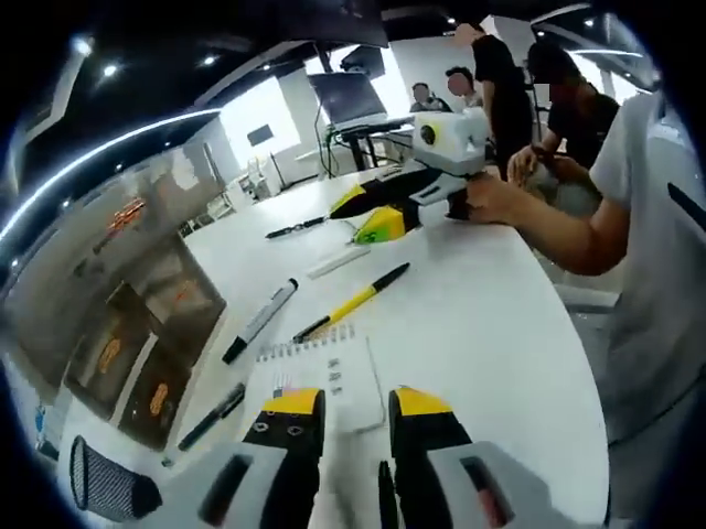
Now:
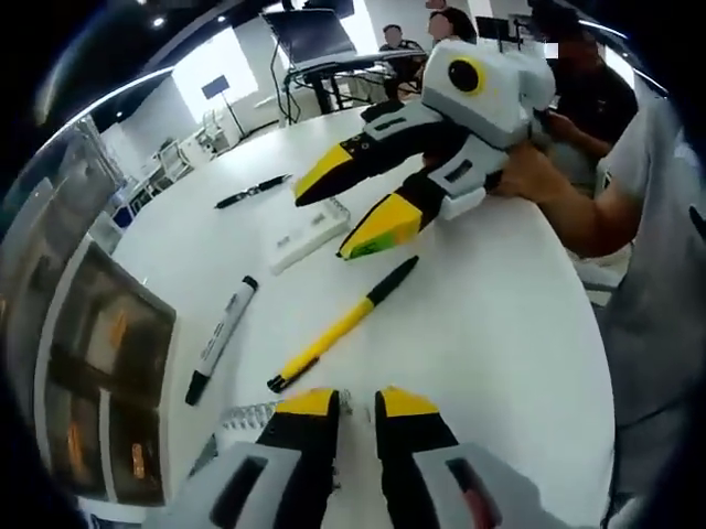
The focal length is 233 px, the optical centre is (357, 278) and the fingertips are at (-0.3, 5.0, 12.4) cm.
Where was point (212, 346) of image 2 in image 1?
[257, 320]
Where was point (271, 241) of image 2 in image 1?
[311, 258]
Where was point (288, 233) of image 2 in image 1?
[324, 253]
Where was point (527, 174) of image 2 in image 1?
[490, 197]
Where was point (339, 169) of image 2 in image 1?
[356, 198]
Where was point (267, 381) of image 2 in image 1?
[297, 339]
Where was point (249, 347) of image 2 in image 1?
[286, 323]
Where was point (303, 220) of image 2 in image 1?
[337, 245]
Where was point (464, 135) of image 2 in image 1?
[438, 174]
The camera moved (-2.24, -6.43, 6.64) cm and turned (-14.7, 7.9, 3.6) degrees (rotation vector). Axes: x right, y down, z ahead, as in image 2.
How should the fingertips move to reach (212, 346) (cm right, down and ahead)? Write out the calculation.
Match in image 1: (257, 320)
Lens distortion: too large to triangulate
Depth ≈ 16.5 cm
Right of the camera ≈ -12.4 cm
Down from the camera ≈ 5.8 cm
Offset = (right, down, depth) - fingertips = (-12.4, 5.8, 16.5) - (-0.3, 5.0, 12.4) = (-12.1, 0.8, 4.1) cm
Is that point where the fingertips would close? no
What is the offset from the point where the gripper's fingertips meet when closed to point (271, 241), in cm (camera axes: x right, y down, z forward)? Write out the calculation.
Match in image 1: (311, 258)
Lens distortion: small
Without the rotation = (311, 258) rotated by (14.7, -7.9, -3.6) degrees = (269, 197)
Parallax in y = 197 - 241 = -44 px
Pixels from centre = 197 - 278 = -81 px
Depth = (focal length * move down - pixels from centre * move ahead) / parallax = (233 * (-6.43) - (-81) * 6.64) / (-44) = (-1498.19 - (-537.84)) / (-44) = -960.35 / (-44) = 21.8 cm
Right of the camera ≈ -8.5 cm
Down from the camera ≈ -3.7 cm
Offset = (right, down, depth) - fingertips = (-8.5, -3.7, 21.8) - (-0.3, 5.0, 12.4) = (-8.2, -8.7, 9.4) cm
Is that point where the fingertips would close? no
